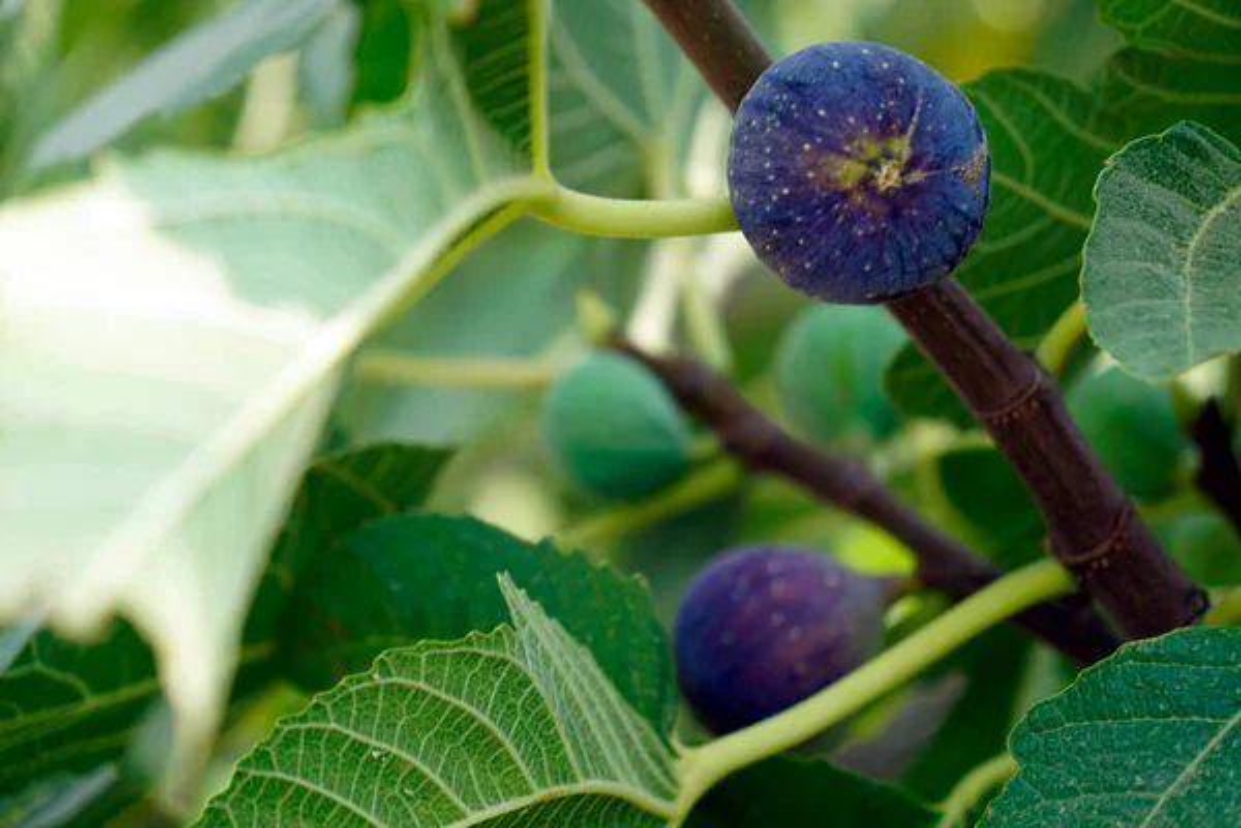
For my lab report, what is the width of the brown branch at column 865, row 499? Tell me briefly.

Roughly 10 millimeters.

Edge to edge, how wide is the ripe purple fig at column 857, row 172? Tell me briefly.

roughly 41 millimeters

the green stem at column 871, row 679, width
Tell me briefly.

The green stem at column 871, row 679: about 5 millimeters.

